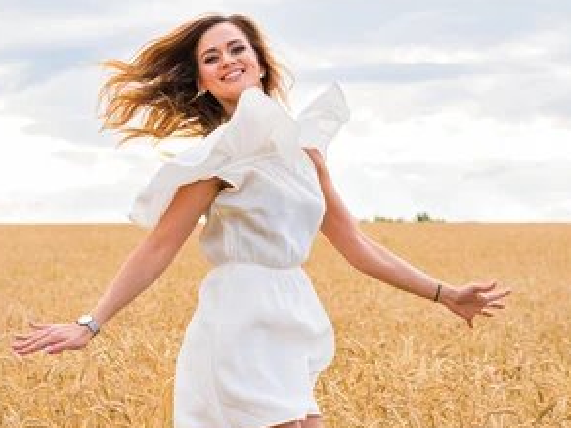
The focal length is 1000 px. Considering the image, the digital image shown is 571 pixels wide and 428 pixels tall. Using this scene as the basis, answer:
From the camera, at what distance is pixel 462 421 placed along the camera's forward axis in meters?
4.23

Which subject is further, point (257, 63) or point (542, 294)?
point (542, 294)

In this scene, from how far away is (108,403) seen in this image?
413 centimetres

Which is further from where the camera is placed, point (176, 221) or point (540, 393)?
point (540, 393)

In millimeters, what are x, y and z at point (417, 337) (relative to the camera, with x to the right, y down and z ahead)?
(1102, 1031, 8365)

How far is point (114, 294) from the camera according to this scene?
323 cm

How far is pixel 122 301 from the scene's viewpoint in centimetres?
324

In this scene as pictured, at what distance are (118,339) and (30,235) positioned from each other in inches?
1148

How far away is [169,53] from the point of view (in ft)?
13.9

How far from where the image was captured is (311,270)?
18.0 m

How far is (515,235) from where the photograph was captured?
108ft

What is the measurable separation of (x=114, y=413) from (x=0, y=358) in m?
1.58

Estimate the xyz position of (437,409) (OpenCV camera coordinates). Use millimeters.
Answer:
(700, 904, 4618)

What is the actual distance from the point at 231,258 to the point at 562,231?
113 feet

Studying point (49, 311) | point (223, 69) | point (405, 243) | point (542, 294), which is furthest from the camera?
point (405, 243)

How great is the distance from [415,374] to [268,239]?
214cm

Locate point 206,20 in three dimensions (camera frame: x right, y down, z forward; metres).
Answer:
(-0.33, -0.81, 4.19)

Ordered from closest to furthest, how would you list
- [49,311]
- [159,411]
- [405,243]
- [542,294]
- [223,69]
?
1. [223,69]
2. [159,411]
3. [49,311]
4. [542,294]
5. [405,243]

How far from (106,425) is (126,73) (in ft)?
5.19

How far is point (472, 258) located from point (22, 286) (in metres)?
11.8

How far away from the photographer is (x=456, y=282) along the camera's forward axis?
17335 mm

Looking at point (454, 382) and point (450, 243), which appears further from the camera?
point (450, 243)

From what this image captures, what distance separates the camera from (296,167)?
3582 millimetres
